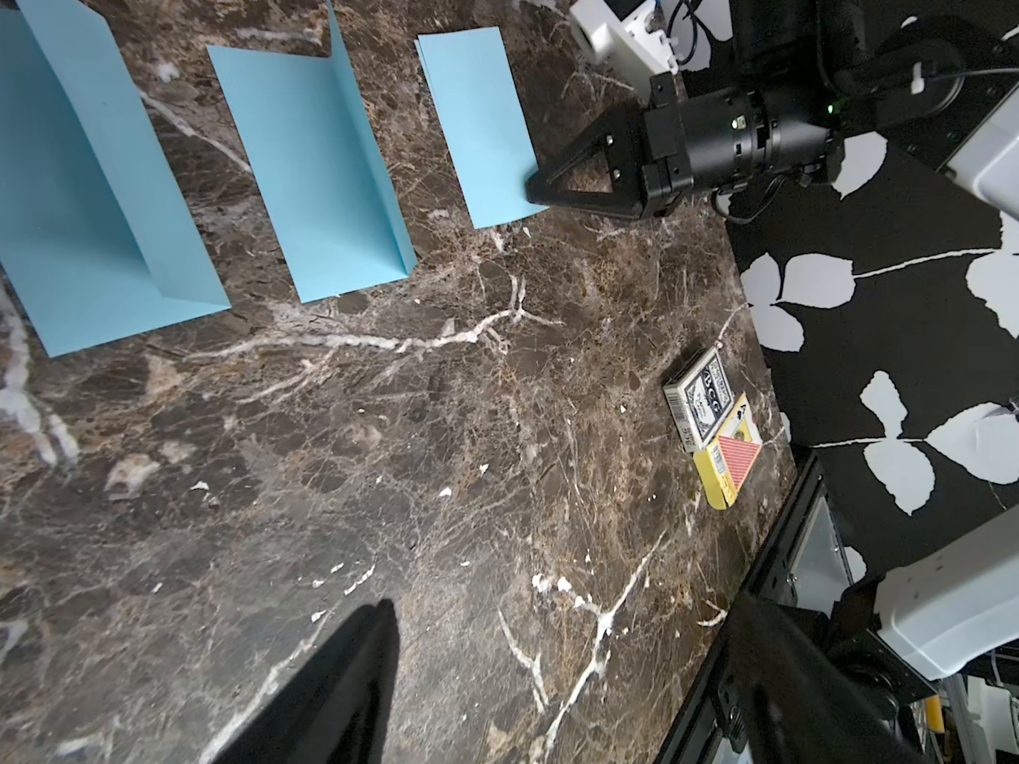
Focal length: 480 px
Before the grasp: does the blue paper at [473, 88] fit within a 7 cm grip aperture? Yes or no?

yes

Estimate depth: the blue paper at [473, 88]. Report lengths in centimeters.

32.8

